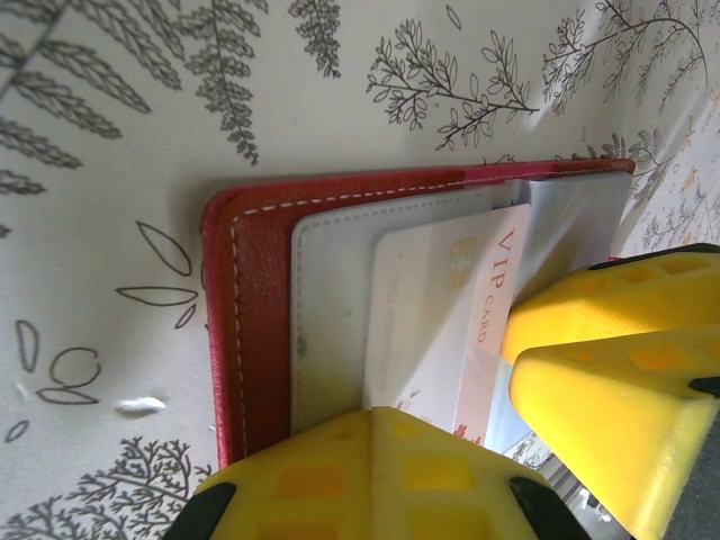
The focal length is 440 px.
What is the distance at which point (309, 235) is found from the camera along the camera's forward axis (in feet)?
0.227

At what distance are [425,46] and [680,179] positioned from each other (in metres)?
0.215

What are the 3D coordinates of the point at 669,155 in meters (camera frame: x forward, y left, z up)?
(0.203, -0.143, 0.054)

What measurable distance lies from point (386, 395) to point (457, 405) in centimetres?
3.3

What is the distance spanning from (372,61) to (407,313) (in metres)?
0.048

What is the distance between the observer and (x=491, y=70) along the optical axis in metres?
0.095

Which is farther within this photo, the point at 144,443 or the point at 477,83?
the point at 477,83

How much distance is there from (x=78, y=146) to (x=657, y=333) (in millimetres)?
110

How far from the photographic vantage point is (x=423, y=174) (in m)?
0.087

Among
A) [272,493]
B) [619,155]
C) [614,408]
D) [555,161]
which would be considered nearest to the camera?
[272,493]

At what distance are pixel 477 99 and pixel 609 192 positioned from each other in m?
0.075

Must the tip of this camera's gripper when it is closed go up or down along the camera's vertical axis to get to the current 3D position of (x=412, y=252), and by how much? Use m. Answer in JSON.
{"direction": "up", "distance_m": 0.038}

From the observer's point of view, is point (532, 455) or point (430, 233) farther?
point (532, 455)

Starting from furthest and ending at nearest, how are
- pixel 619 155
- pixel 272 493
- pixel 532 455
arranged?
pixel 532 455
pixel 619 155
pixel 272 493

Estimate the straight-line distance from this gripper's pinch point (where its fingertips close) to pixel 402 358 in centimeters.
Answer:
1.7

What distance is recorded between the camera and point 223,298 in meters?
0.065

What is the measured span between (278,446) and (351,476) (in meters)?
0.016

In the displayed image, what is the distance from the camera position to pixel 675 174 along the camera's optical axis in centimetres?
22.1

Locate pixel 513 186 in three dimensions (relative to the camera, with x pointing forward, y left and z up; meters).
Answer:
(0.107, -0.037, 0.021)

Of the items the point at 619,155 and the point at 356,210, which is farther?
the point at 619,155

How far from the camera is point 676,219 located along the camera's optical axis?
251mm

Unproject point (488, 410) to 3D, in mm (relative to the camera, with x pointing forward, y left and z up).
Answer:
(136, -39, -43)

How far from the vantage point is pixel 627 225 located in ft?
0.637

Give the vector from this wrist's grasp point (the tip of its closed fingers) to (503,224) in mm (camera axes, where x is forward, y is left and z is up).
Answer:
(12, -32, 46)

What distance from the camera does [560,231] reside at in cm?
12.9

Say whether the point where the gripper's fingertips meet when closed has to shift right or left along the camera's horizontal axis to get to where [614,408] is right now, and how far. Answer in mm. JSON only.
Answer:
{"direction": "right", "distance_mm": 47}

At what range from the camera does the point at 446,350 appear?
0.347 ft
